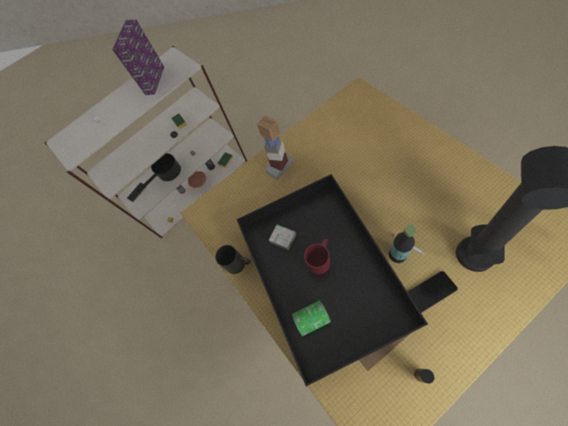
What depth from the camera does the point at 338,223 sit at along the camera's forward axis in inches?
46.32

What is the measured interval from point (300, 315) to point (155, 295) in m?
1.472

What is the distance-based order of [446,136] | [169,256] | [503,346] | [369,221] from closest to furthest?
[503,346], [369,221], [446,136], [169,256]

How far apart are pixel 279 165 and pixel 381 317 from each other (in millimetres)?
666

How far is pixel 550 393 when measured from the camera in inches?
60.88

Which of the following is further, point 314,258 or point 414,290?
point 314,258

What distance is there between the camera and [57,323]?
2145 millimetres

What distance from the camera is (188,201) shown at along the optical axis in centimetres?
239.2

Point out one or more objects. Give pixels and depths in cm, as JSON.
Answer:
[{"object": "mug", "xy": [228, 257], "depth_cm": 118.4}, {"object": "block", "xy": [268, 128], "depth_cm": 106.6}, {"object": "can", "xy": [311, 318], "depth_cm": 97.5}, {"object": "box", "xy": [282, 237], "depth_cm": 115.9}]

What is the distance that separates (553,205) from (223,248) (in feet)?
2.989

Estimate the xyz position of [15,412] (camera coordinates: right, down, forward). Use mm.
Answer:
(-1658, 1233, 1933)

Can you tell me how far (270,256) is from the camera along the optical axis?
1.164m

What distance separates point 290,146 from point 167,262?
4.419 feet

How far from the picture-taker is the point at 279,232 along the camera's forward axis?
117.0 cm

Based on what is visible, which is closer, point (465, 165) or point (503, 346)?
point (503, 346)

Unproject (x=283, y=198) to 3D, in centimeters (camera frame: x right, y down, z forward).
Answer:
(-0.1, -5.5, 118.2)

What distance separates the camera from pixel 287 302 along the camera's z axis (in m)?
1.081

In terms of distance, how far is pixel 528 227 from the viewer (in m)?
1.059
